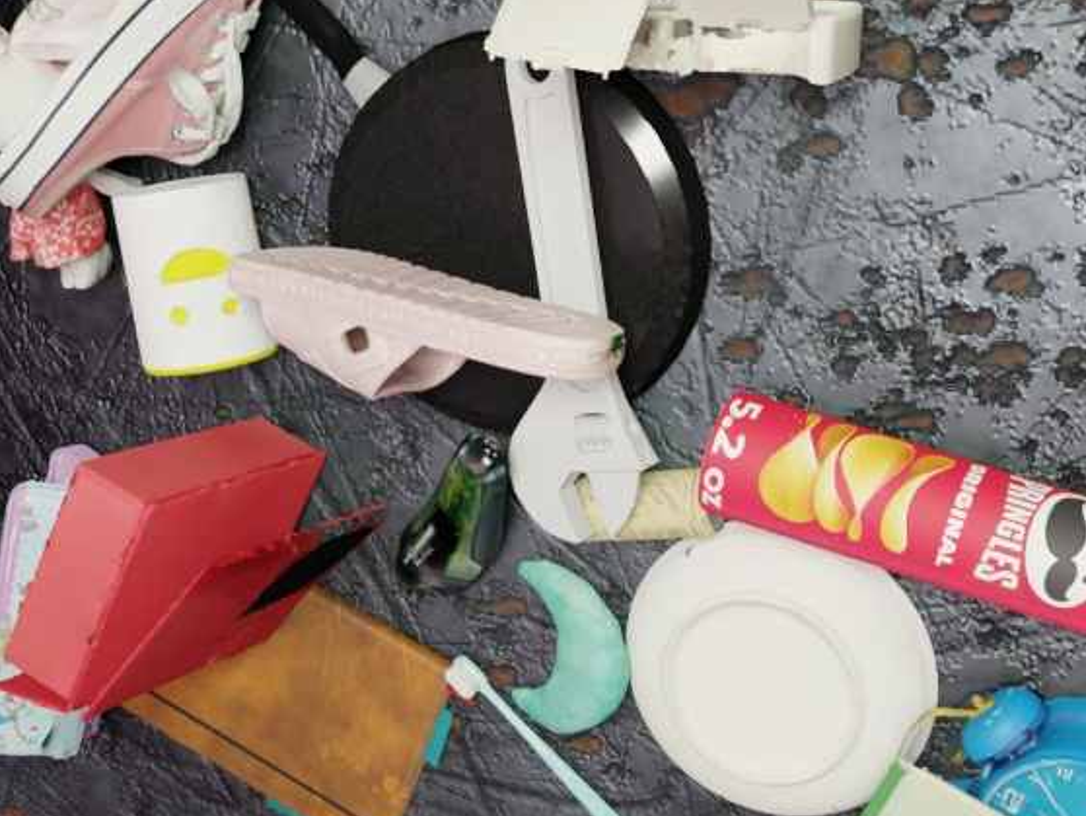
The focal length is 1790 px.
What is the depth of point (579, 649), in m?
1.040
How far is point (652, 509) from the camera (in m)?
0.979
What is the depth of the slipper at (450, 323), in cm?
94.8
